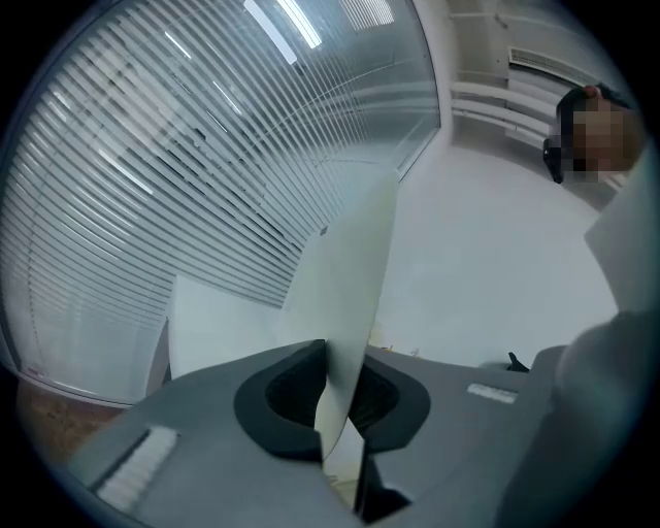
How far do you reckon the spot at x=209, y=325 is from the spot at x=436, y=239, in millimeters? 1101 mm
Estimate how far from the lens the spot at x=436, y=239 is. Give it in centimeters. 81.3 cm
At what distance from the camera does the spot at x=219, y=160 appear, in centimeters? 25.8 cm
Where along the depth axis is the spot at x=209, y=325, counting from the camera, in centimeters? 32.9 cm
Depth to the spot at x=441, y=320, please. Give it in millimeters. 642 mm
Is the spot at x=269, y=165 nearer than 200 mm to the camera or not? No
